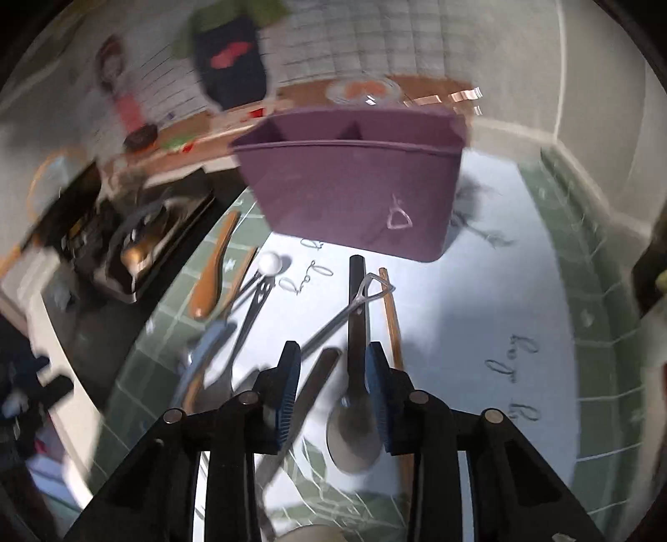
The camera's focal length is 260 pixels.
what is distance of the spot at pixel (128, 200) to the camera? 0.505 m.
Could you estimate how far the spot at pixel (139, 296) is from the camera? 0.241 m.
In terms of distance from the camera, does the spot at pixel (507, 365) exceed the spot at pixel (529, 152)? No.
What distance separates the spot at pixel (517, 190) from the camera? 0.249 m.
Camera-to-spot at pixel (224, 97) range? 0.365 m.
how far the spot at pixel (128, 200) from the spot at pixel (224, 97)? 0.395 m.
